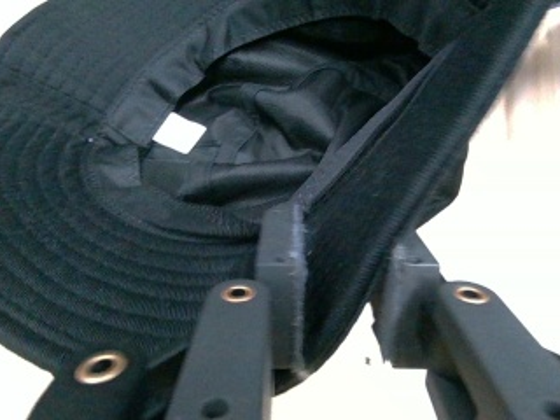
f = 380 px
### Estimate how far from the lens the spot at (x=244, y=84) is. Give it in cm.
24.9 centimeters.

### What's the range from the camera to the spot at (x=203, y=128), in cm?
24.7 centimeters.

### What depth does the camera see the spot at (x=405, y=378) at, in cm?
17.2 centimeters.

